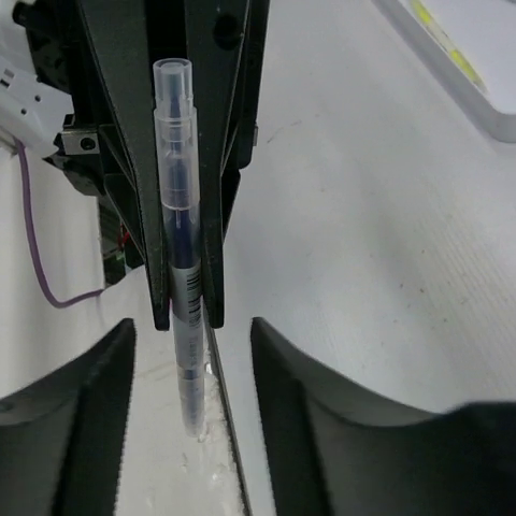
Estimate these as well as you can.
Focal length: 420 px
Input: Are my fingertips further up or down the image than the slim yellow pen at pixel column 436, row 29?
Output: Down
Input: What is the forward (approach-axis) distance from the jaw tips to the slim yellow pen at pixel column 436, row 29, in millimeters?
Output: 352 millimeters
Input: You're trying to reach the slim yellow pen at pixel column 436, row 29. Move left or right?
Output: Right
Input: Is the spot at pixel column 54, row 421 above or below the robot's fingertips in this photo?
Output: Below
